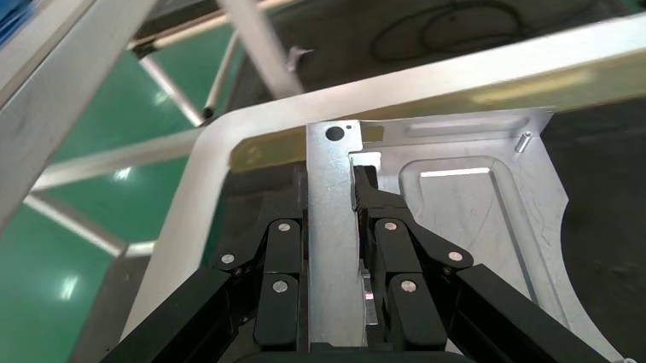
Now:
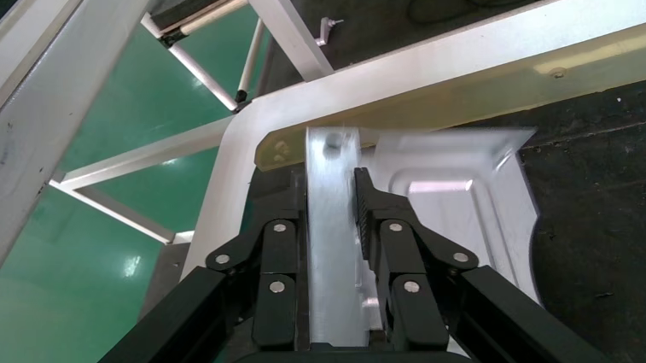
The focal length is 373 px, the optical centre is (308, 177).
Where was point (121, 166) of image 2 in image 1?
[87, 169]
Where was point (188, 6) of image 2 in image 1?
[165, 21]
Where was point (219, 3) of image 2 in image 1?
[197, 21]
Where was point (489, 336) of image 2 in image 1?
on the gripper
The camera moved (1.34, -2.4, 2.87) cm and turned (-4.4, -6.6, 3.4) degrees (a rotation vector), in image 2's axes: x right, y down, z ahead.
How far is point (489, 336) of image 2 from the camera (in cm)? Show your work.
Match in image 1: it moves with the camera, so can't triangulate
Estimated depth: about 9.3 cm
